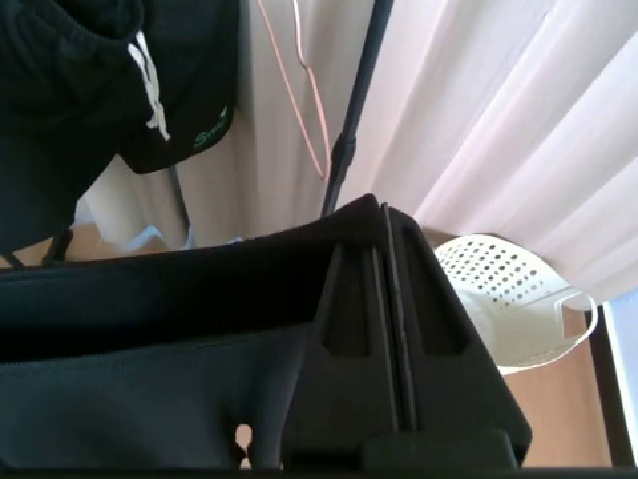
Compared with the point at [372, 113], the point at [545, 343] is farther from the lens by 31 centimetres.
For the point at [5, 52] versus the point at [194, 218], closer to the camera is the point at [5, 52].
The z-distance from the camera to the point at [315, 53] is 82 centimetres.
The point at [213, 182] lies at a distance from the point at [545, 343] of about 101 centimetres.
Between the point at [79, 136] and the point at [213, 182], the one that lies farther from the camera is the point at [213, 182].
